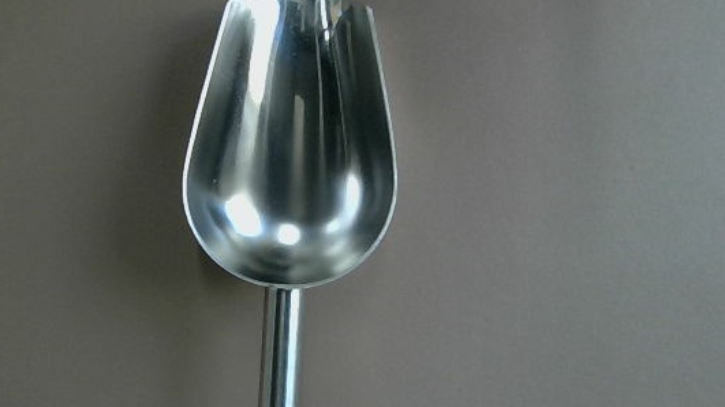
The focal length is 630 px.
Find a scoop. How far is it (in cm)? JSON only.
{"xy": [271, 213], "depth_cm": 30.3}
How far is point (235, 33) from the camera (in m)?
0.30
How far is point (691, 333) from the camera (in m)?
0.32
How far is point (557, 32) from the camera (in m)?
0.31
